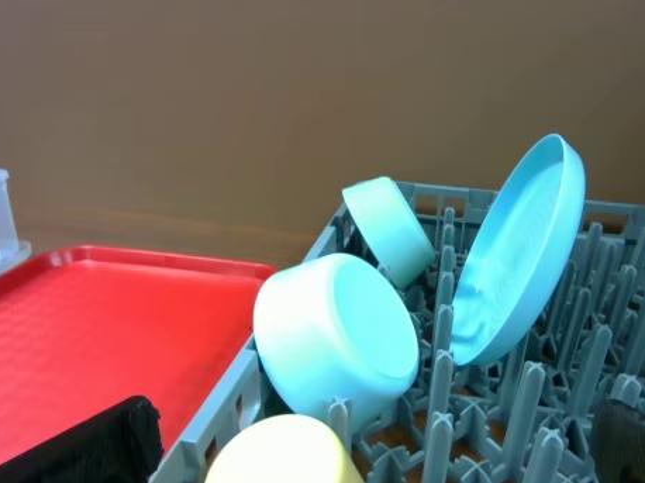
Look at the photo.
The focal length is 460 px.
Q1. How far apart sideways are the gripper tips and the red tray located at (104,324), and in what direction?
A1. left: 260 millimetres

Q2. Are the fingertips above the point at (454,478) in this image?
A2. yes

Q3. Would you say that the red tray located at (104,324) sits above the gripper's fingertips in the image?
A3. yes

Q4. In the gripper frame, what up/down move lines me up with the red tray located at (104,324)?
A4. down: 172 millimetres

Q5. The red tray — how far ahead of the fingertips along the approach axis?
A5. 293 millimetres

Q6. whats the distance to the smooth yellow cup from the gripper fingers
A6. 103 millimetres

